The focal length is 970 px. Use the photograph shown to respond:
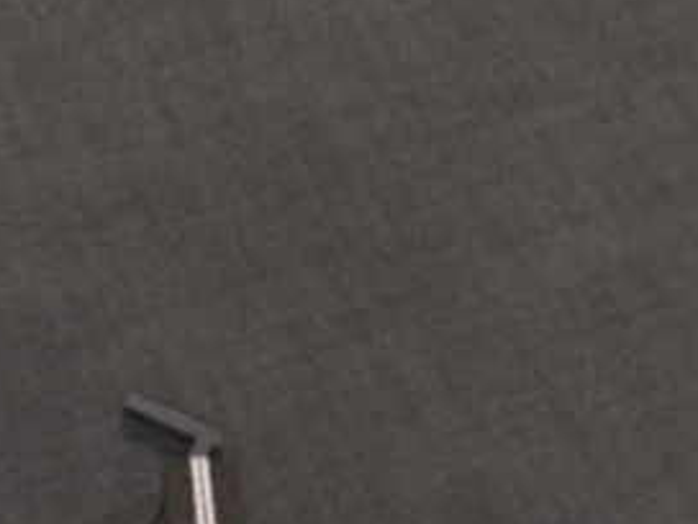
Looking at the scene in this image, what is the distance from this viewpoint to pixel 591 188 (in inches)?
11.31

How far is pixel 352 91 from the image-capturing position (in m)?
0.285

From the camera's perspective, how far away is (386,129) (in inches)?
11.11

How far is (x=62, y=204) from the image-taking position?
253 millimetres

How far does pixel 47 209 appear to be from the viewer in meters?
0.252

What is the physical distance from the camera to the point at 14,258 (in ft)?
0.802

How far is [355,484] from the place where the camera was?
0.240 meters

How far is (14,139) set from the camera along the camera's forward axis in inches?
10.15

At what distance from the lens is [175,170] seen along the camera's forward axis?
264 millimetres
